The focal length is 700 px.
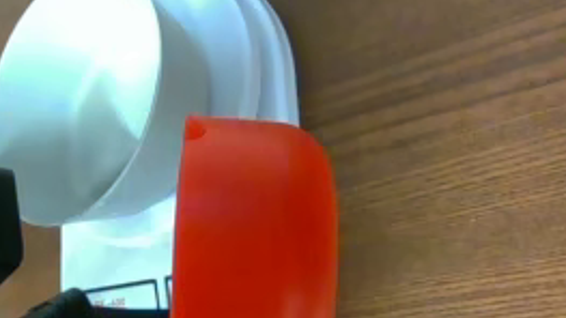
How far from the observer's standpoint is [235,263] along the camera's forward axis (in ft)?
0.353

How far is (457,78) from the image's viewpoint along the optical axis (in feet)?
0.985

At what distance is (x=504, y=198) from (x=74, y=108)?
21.6 cm

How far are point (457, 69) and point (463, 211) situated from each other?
0.059 metres

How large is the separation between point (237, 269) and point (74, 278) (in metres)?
0.286

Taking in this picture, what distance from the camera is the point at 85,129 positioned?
35.9 cm

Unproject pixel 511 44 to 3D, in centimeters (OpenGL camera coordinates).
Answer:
(8.7, 4.4, -29.1)

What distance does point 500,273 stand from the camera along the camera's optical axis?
273mm

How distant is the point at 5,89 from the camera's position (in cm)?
34.1

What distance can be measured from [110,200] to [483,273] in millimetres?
148

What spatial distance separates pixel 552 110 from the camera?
27.7 cm

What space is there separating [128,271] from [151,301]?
23 millimetres

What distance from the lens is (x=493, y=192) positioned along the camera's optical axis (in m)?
0.281

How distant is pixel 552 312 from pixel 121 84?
21.8 cm

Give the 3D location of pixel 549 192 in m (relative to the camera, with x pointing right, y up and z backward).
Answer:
(0.095, -0.013, -0.270)

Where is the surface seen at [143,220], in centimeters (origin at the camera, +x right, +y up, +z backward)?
(-6.7, -2.9, -32.6)

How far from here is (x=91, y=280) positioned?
0.361 m

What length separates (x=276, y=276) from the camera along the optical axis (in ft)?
0.357
